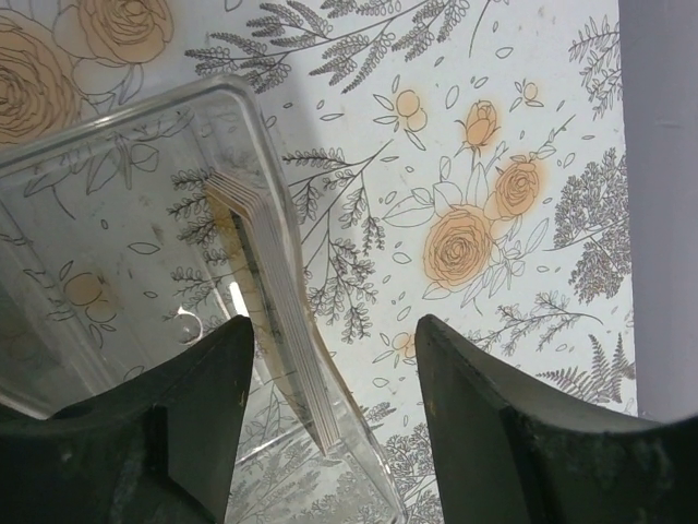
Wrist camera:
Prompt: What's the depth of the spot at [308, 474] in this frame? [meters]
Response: 0.228

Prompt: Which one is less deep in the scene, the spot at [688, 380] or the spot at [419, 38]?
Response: spot at [419, 38]

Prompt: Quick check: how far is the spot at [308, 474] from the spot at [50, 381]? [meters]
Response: 0.124

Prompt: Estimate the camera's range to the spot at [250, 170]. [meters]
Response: 0.171

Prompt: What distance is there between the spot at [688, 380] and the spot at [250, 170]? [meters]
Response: 0.334

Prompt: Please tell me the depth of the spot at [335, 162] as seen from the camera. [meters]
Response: 0.184

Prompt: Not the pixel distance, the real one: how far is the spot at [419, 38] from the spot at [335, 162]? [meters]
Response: 0.057

